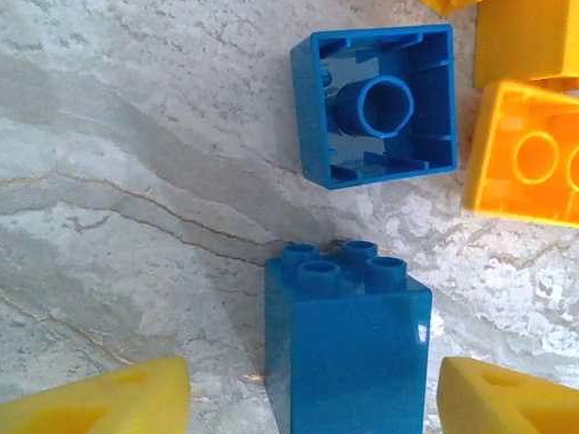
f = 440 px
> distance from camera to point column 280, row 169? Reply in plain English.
Estimated at 4.5 inches.
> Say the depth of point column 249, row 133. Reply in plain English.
I'd estimate 4.4 inches.
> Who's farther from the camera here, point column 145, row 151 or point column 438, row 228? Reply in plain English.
Point column 438, row 228, it's more distant.
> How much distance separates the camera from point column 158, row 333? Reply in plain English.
The depth is 4.5 inches.
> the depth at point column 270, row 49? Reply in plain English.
Depth: 4.3 inches.
